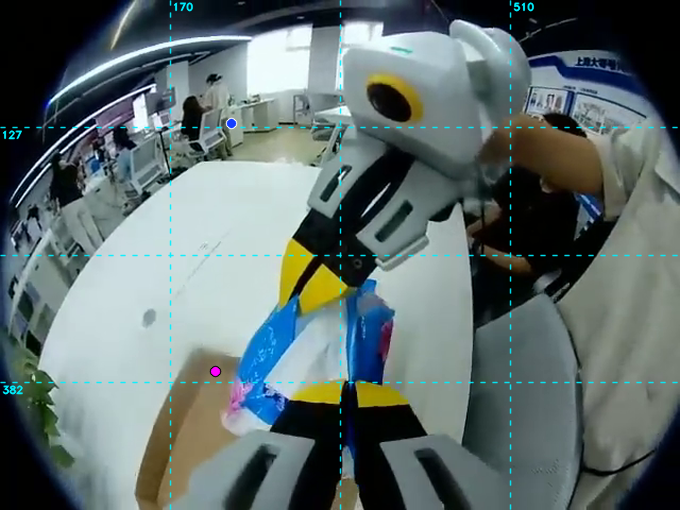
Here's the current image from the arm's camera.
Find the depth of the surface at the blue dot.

2460 mm

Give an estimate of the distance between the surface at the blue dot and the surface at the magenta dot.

3696 mm

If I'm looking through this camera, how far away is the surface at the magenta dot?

253 mm

